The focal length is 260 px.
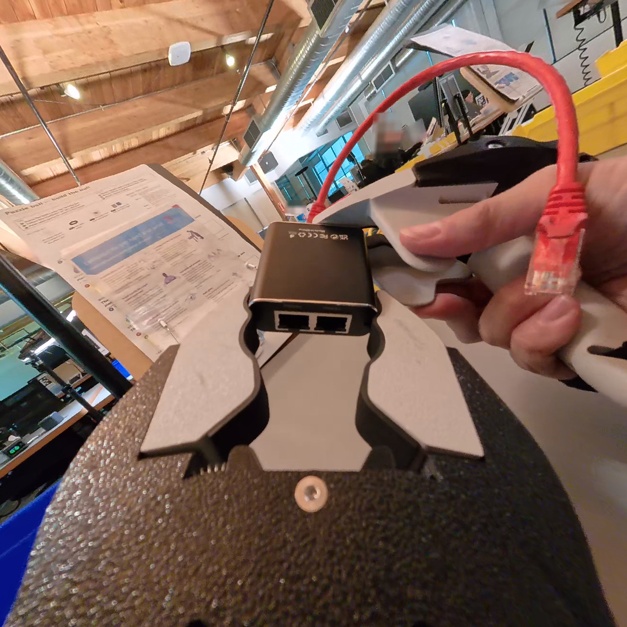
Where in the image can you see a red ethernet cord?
(441, 71)

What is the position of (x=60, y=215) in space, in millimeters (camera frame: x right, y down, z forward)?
(-468, -182, 486)

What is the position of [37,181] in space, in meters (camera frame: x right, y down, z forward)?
(-4.158, -1.987, 3.966)

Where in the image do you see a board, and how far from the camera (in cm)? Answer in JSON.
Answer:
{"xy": [136, 244], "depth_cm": 48.4}

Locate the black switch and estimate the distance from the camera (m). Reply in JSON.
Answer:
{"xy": [312, 264], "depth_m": 0.121}

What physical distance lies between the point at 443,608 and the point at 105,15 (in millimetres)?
4240

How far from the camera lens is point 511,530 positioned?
0.048 m

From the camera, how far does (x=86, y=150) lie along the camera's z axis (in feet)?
11.147

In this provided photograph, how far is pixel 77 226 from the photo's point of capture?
1.575 ft

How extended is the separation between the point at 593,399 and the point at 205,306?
0.480 m

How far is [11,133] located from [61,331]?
4.148 m

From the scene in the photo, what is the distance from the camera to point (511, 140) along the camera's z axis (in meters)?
0.122

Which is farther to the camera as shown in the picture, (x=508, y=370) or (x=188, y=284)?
(x=188, y=284)

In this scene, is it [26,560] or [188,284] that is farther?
[188,284]

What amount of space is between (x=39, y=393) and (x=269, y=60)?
19.007ft

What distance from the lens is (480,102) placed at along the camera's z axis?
389.4 cm

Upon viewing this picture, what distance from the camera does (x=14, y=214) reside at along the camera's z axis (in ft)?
1.526

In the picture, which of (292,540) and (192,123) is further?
(192,123)

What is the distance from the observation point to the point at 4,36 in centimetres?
214.6

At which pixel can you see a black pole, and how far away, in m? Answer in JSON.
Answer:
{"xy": [61, 326], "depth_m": 0.668}

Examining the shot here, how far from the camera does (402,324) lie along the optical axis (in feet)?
0.327
